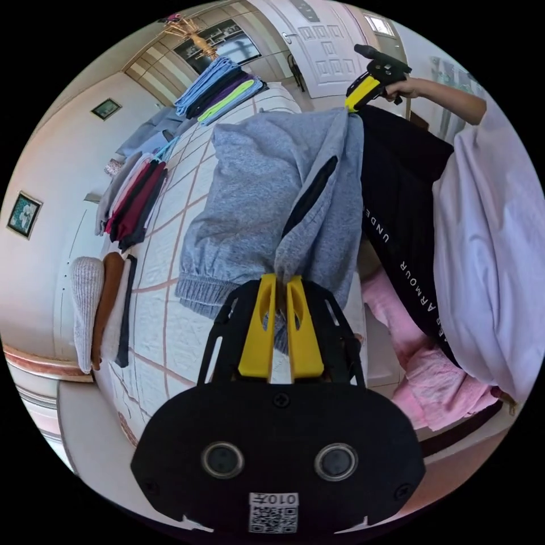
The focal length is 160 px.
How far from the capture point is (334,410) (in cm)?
4.2

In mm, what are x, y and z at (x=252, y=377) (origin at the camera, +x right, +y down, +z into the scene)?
(-9, 43, 61)

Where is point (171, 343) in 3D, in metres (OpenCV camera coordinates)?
(-0.229, 0.143, 0.292)

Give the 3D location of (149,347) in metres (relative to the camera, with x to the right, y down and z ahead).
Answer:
(-0.341, 0.187, 0.330)

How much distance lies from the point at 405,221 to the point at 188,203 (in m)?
0.509

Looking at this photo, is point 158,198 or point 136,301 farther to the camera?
point 158,198

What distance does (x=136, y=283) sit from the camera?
17.01 inches

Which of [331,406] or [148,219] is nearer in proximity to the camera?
[331,406]

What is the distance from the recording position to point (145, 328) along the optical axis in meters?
0.352

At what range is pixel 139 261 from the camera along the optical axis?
0.458 meters

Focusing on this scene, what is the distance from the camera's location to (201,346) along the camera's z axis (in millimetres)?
253

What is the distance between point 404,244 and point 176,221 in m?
0.541

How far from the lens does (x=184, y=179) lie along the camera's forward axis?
454mm

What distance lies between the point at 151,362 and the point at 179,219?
403 mm

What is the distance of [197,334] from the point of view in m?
0.262

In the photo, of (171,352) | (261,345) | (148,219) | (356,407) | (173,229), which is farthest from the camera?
(148,219)

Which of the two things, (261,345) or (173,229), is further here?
(173,229)

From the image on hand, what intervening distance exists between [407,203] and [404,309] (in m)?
0.253

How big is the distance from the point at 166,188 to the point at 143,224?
181mm

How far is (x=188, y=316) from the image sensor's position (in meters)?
0.280

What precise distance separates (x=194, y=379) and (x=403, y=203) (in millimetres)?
489

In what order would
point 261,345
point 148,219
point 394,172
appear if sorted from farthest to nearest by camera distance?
point 148,219 > point 394,172 > point 261,345

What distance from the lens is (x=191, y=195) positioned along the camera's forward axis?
391 millimetres
